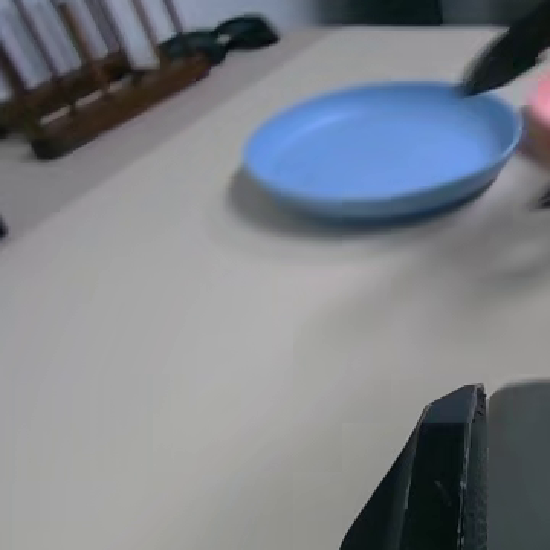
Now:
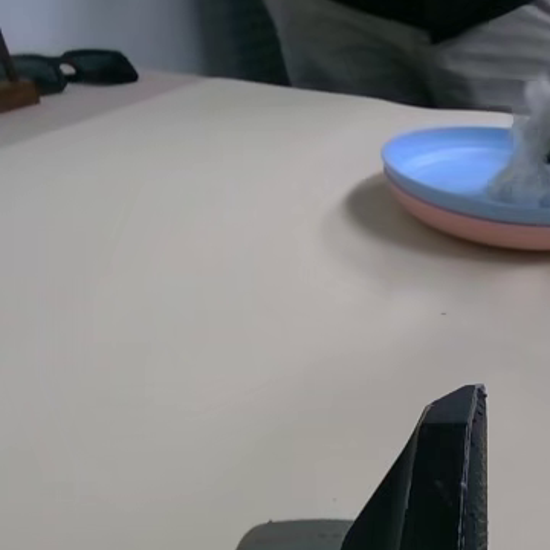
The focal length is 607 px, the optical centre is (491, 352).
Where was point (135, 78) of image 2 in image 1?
[277, 39]
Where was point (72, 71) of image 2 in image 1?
[228, 39]
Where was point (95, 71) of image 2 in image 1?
[245, 37]
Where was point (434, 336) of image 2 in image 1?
out of view
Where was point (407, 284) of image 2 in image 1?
out of view
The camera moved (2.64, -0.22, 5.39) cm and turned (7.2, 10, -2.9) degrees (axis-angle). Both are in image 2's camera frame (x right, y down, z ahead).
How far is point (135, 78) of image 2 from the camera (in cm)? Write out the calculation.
In image 1: (277, 39)
Lens distortion: too large to triangulate
Depth by eye ≈ 67.4 cm
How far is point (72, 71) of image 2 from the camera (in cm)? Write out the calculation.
In image 1: (228, 39)
Lens distortion: too large to triangulate
Depth by eye ≈ 62.3 cm
